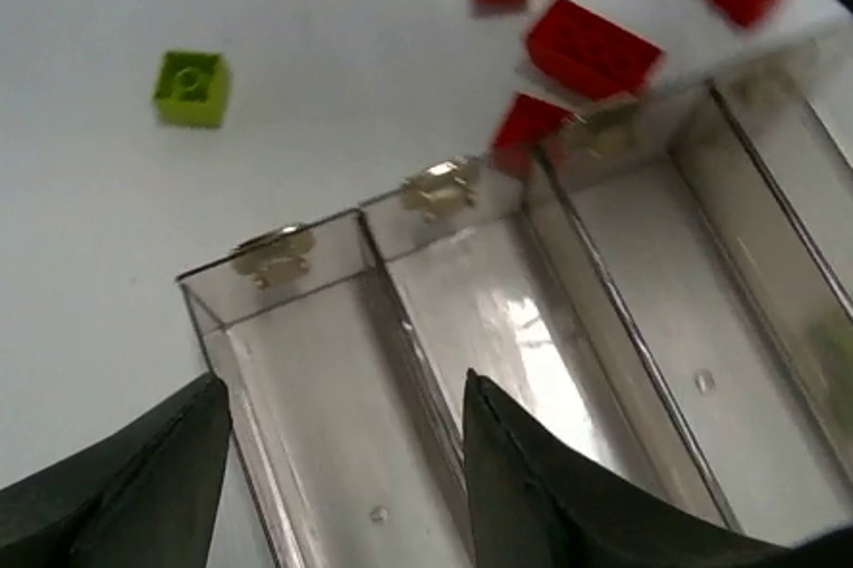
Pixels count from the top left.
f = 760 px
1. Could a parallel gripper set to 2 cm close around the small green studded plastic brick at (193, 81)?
No
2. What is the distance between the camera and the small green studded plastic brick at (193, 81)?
About 39.1 cm
